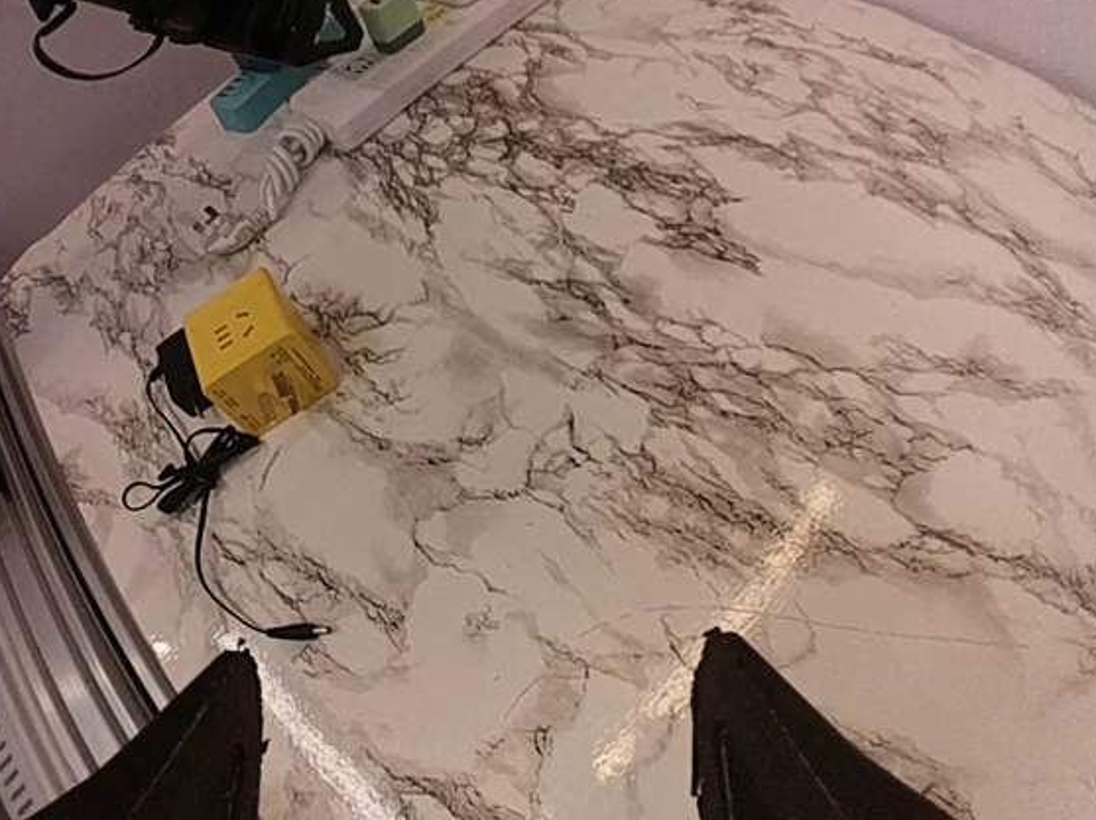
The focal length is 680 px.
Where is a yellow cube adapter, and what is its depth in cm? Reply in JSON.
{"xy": [262, 366], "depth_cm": 34.4}
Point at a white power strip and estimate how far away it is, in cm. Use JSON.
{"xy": [363, 93], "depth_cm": 49.3}
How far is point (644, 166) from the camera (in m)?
0.417
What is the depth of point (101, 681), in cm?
31.7
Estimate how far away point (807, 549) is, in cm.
26.7
